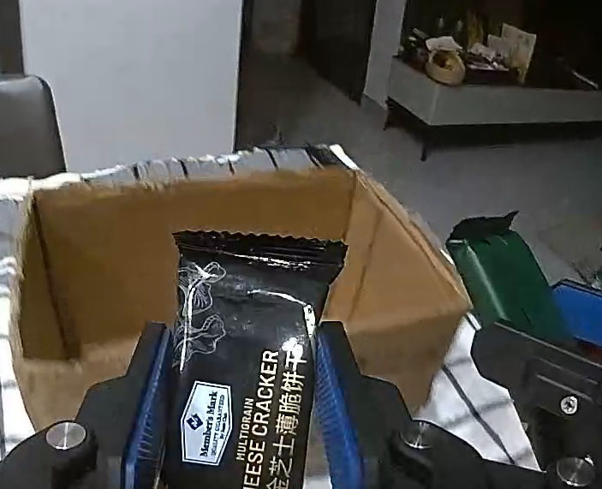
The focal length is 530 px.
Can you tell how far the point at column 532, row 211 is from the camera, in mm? 2165 mm
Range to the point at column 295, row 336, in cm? 11.4 cm
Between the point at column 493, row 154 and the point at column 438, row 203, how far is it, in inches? 27.6 in
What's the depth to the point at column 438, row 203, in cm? 211.3 cm
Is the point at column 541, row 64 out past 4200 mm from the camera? no
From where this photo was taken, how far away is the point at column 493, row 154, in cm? 258.1 cm
